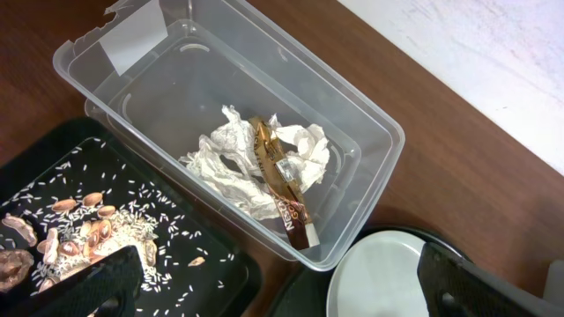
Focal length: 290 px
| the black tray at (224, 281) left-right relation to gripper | left |
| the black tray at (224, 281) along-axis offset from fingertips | 16.1 cm |
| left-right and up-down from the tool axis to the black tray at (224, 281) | left: 6.7 cm; down: 19.7 cm |
